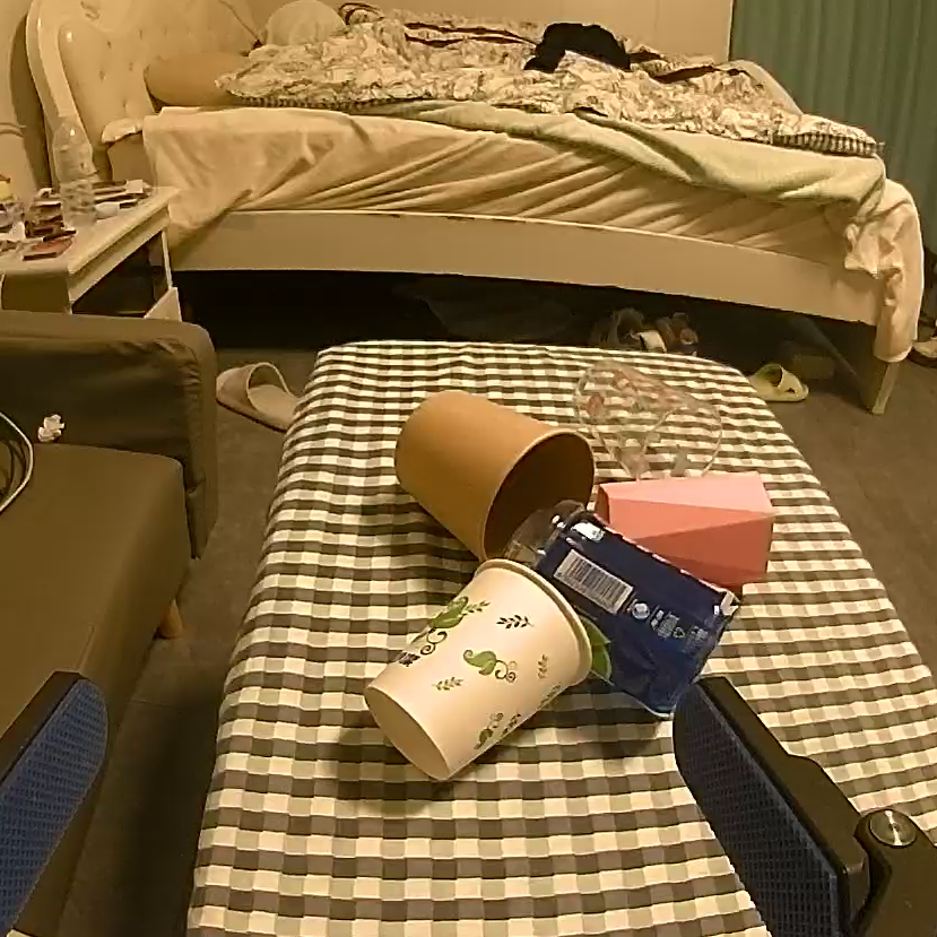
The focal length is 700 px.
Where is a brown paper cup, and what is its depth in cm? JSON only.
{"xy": [473, 461], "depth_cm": 35.6}
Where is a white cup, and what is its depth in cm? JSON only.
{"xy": [504, 645], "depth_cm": 27.3}
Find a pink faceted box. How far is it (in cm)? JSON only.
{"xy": [705, 522], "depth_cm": 34.6}
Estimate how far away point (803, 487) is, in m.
0.451
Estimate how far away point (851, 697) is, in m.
0.306
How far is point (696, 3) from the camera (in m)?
2.123
